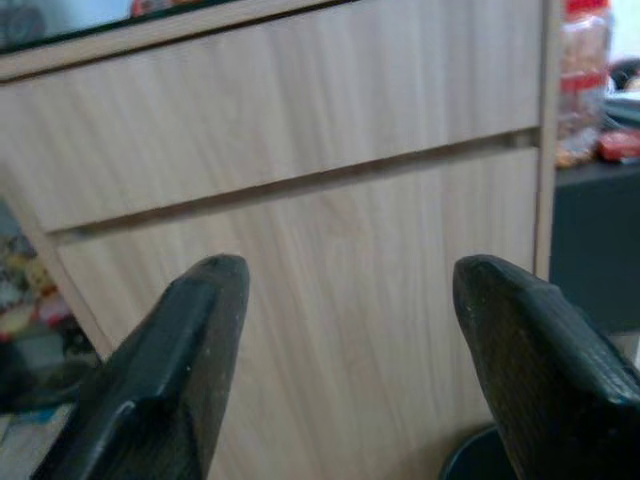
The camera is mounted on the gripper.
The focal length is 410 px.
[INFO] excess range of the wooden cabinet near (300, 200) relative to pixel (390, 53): 0.063m
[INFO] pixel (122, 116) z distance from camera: 0.381m
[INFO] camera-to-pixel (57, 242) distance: 0.444m
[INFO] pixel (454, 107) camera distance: 0.392m
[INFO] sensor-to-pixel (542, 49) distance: 0.372m
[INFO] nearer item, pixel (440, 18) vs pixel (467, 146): pixel (440, 18)
